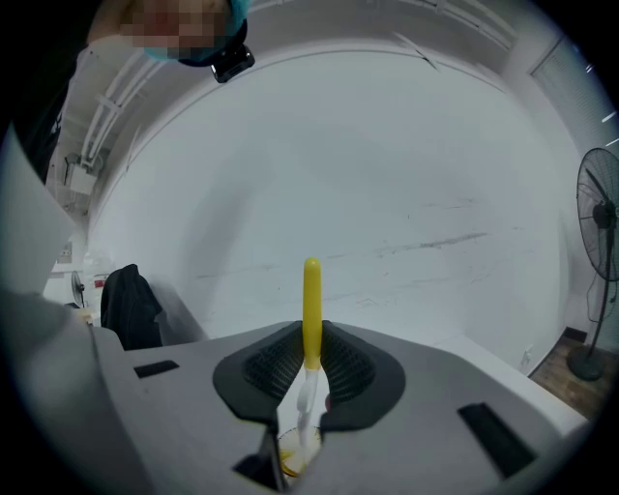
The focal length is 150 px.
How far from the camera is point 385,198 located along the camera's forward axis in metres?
0.372

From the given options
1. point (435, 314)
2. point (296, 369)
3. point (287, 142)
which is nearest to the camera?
point (296, 369)

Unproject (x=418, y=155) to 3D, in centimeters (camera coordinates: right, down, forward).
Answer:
(34.1, -29.7, 36.1)

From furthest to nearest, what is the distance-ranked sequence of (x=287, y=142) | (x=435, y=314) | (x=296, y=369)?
(x=287, y=142)
(x=435, y=314)
(x=296, y=369)

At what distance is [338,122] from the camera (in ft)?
1.334

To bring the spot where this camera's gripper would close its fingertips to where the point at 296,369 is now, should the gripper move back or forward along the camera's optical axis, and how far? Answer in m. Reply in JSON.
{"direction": "back", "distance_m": 0.018}

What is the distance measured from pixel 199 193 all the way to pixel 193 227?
13.7cm

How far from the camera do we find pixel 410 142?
0.366m

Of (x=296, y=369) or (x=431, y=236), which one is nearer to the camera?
(x=296, y=369)

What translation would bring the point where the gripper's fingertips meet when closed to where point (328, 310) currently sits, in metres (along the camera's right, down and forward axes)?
(0.052, 0.119, 0.273)

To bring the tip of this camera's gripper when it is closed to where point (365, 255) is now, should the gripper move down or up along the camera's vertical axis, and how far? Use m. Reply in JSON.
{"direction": "up", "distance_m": 0.032}

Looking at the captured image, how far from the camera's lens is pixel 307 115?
42.7 cm

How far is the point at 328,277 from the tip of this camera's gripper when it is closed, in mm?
284

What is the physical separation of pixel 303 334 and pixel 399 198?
0.421 meters

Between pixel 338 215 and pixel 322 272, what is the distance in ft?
0.527

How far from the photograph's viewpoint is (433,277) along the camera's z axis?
0.341 meters

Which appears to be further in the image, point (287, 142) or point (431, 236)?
point (287, 142)

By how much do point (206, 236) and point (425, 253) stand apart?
70.3 centimetres

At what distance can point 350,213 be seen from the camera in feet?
1.262

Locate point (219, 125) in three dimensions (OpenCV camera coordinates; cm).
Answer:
(-43.3, -57.4, 49.6)

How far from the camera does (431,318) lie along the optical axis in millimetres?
334

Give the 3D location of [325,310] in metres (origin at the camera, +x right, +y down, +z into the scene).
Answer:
(0.037, 0.172, 0.381)

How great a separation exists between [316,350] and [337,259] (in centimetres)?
29.9

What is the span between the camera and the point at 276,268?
0.408m

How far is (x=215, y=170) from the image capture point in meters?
0.473

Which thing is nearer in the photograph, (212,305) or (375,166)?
(375,166)

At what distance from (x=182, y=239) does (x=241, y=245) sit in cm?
31.5
